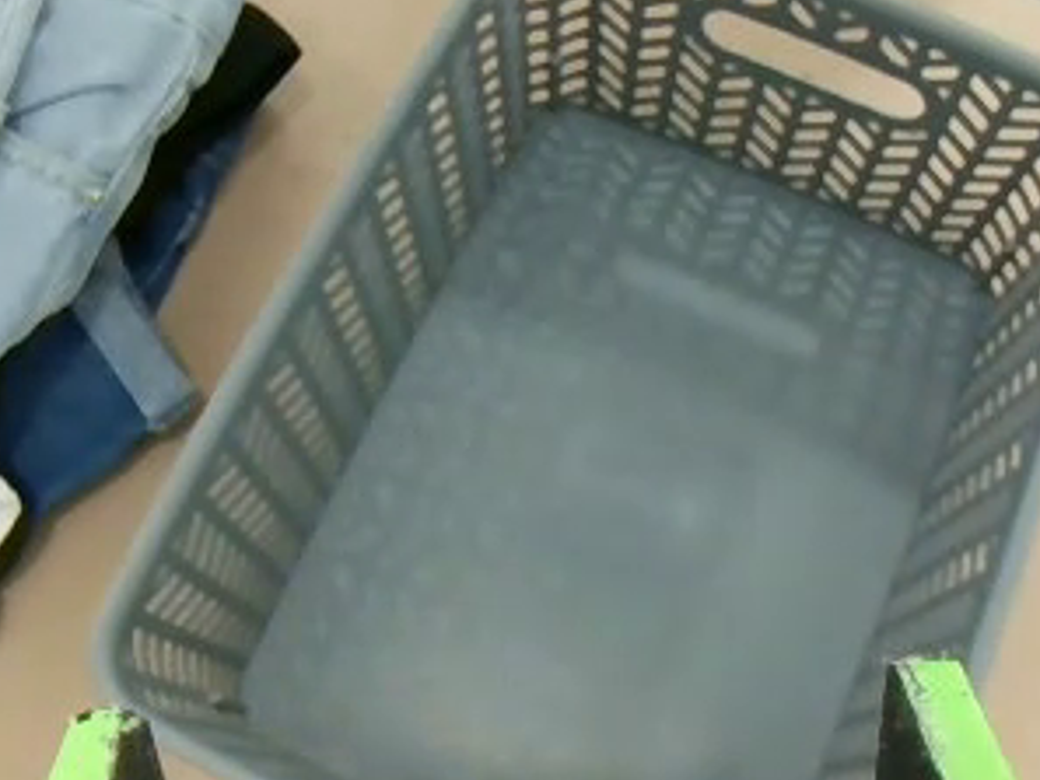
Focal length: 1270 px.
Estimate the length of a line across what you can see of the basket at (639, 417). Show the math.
Actual size ≈ 21.9 cm
Edges: (282, 287), (1010, 587)
Size in the image = sqrt((1010 - 282)^2 + (587 - 287)^2) = 787 px
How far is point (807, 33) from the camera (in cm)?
42.0
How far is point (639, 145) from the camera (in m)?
0.511
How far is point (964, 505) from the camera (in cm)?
40.0
